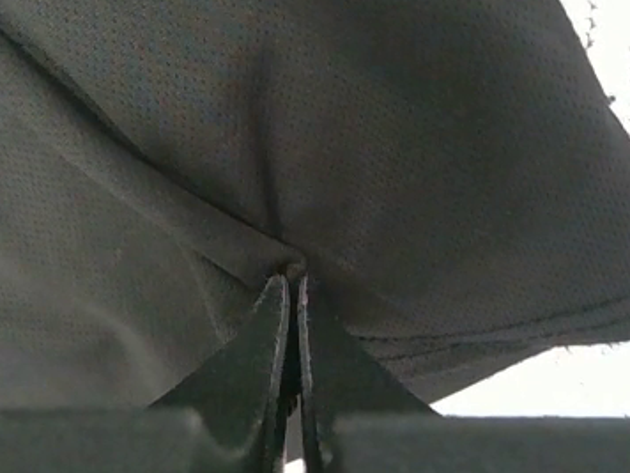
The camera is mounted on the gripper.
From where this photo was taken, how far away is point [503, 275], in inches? Looks like 5.8 inches.
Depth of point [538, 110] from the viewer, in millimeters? Somewhere near 126 millimeters.
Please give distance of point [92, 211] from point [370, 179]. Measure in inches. Roughly 2.4 inches in a straight line.
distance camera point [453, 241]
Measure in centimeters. The camera is 14.3 centimeters from point [453, 241].
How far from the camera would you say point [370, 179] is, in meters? Looks like 0.137 meters.
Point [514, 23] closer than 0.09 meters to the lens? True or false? false
